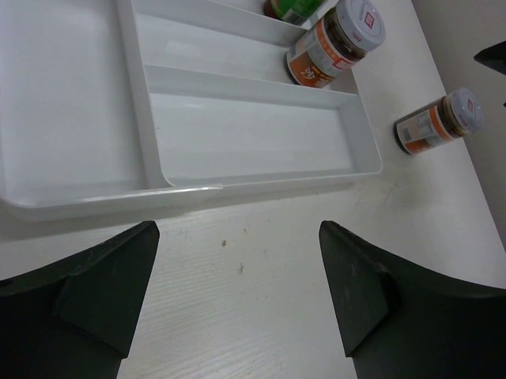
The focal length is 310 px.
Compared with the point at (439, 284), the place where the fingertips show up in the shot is higher.
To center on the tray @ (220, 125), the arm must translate left.
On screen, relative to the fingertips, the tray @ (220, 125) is higher.
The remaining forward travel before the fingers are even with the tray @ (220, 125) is 15.5 centimetres.
